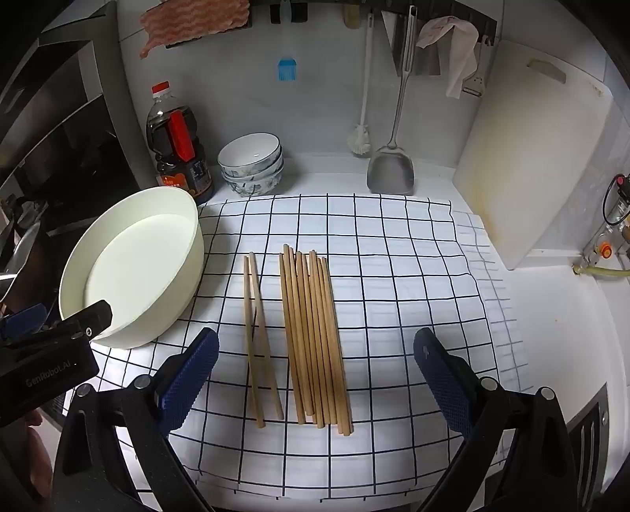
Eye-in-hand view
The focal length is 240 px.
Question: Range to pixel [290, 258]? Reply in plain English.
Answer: The depth is 13.9 in.

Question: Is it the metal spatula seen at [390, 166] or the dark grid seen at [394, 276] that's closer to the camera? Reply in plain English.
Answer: The dark grid, by the look of it.

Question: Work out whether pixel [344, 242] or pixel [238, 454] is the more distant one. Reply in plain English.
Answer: Pixel [344, 242] is further.

